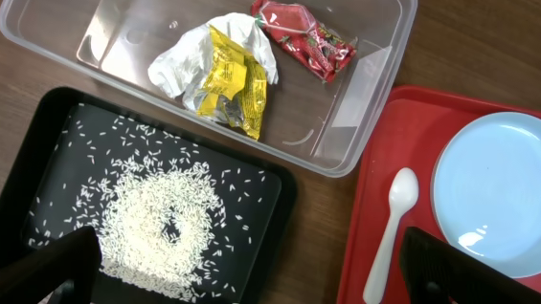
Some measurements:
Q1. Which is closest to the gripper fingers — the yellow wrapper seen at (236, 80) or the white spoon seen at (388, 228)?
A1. The yellow wrapper

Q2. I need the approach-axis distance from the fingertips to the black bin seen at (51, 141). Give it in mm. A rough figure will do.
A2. Around 217mm

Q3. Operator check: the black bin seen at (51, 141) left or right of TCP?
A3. Left

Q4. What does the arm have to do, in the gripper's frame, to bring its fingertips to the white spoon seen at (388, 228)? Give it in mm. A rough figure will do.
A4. Right: 154mm, down: 180mm, forward: 197mm

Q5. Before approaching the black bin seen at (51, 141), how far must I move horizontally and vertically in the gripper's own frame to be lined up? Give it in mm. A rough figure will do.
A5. Left: 213mm, down: 81mm

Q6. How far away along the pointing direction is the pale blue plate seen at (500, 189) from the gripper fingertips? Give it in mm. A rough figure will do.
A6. Around 227mm

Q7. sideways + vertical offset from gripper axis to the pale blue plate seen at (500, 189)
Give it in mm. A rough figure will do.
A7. Right: 293mm, down: 149mm

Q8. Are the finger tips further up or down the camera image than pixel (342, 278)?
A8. Up

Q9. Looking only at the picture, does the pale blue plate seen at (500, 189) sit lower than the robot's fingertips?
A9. No

